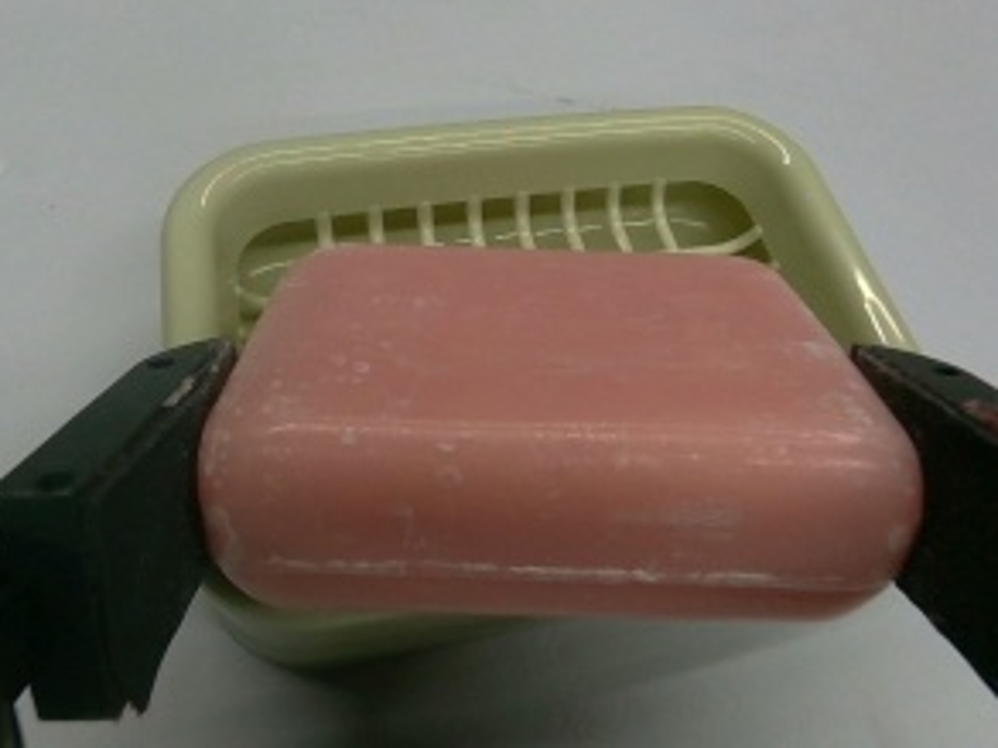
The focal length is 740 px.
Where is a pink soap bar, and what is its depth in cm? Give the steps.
Position in the image: (528, 432)
Edges: (211, 423), (908, 442)
Apparent span = √((908 − 211)² + (442 − 423)²) = 697 px
True span ≈ 6.8 cm
Depth = focal length × true span / apparent span = 740 × 6.8 / 697 = 7.2 cm
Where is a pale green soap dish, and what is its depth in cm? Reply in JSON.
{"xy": [688, 179], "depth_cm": 15.1}
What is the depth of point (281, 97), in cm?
18.2
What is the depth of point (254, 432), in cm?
6.9
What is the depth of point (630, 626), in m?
0.128
